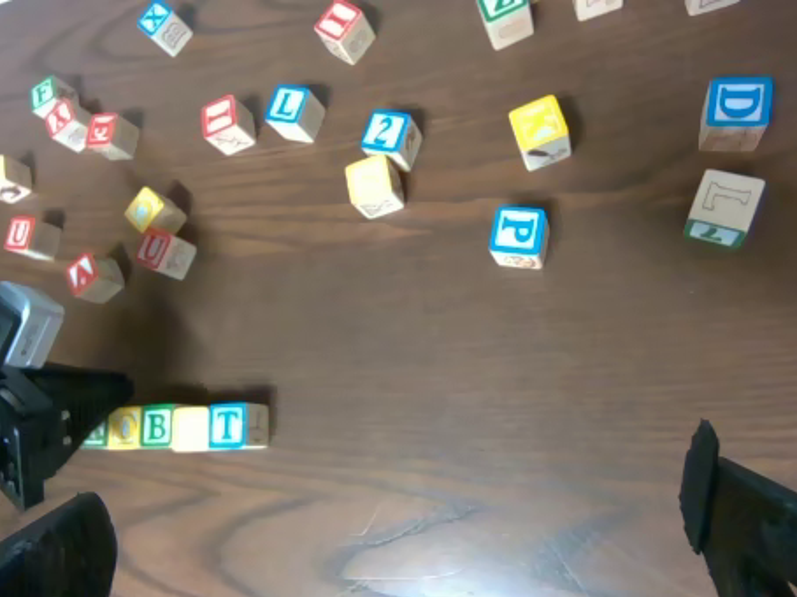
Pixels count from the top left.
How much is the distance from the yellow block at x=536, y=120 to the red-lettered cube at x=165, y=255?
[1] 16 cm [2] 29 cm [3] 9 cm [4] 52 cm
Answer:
2
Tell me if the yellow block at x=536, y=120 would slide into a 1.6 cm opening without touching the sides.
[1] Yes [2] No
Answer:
2
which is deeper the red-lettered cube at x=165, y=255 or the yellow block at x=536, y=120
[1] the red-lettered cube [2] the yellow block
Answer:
1
